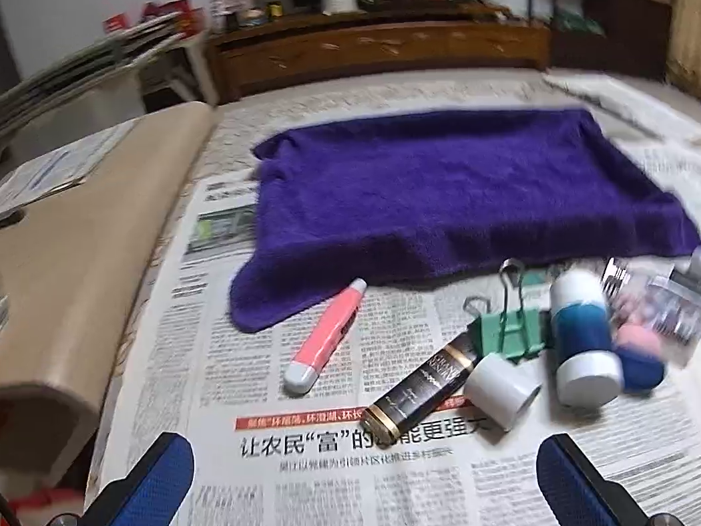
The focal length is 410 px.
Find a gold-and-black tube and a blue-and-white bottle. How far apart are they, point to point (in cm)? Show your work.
Gold-and-black tube: at (418, 393), depth ≈ 21.1 cm
Blue-and-white bottle: at (583, 343), depth ≈ 19.3 cm
Gap in the image plane ≈ 9.0 cm
Depth gap = 21.1 − 19.3 = 1.8 cm
Total distance = √(gap in the image plane² + depth gap²) = √(9.0² + 1.8²) = 9.2 cm
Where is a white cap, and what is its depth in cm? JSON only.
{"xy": [501, 390], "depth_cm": 18.9}
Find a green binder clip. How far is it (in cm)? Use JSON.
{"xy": [509, 327], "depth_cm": 22.3}
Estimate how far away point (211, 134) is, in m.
0.513
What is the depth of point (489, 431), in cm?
20.2
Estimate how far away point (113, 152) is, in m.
0.422
